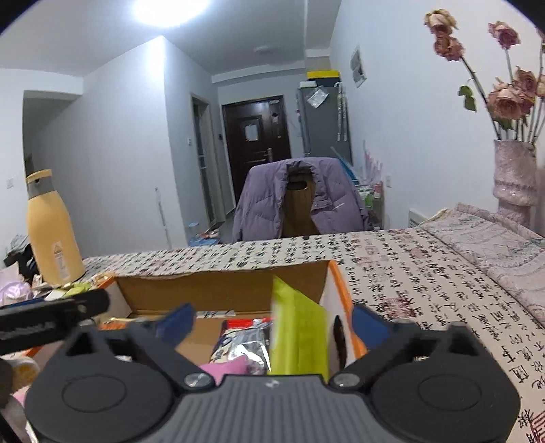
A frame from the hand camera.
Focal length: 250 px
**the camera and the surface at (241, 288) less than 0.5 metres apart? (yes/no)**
Yes.

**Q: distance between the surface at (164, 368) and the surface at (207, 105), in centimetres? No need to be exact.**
435 centimetres.

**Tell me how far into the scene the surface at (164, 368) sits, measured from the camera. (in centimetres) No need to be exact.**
6 centimetres.

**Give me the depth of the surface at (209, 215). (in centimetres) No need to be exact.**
363 centimetres.

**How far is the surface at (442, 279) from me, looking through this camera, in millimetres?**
336 millimetres.

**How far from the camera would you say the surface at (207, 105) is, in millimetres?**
3580 millimetres.

